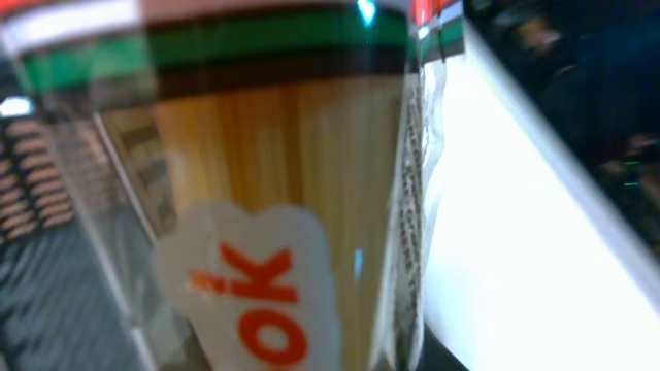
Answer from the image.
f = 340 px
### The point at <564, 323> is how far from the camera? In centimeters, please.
35.8 centimeters

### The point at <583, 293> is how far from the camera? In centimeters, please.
35.5 centimeters

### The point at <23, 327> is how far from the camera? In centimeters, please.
33.8 centimeters

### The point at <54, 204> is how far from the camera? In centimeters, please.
34.2 centimeters

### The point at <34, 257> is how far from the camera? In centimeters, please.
36.4 centimeters

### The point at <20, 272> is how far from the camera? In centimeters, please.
35.4 centimeters

